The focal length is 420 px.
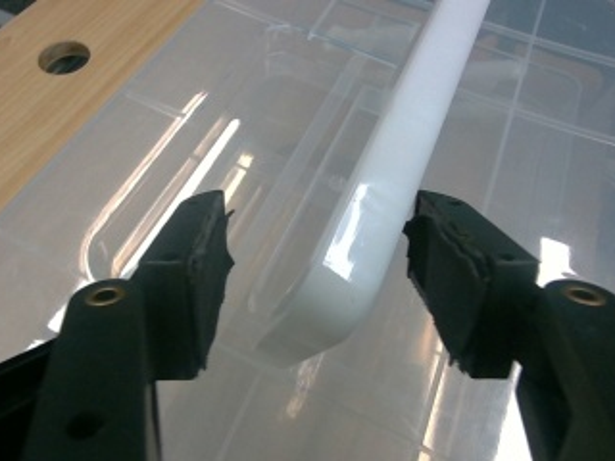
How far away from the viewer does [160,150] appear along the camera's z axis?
355mm

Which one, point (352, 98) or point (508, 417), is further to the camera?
point (352, 98)

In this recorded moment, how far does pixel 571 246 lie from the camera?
342 millimetres

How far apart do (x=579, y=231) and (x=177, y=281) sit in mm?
367

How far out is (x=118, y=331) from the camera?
2.50 inches

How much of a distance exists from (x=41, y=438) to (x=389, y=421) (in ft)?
0.839

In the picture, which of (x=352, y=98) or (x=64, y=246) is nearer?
(x=64, y=246)

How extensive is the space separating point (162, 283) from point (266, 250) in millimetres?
242

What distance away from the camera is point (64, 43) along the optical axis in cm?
41.1

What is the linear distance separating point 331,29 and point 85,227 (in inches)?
12.65

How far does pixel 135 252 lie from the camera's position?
1.011 feet

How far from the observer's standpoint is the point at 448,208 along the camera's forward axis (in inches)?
4.05

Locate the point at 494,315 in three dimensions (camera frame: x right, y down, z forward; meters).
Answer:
(0.036, 0.016, 0.081)

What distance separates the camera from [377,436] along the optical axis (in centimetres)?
26.3

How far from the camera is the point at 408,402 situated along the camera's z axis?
27.5 cm

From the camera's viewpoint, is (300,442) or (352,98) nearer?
(300,442)

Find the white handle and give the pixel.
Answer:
(402, 164)

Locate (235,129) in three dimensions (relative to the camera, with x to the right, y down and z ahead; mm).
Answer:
(-65, -91, 374)
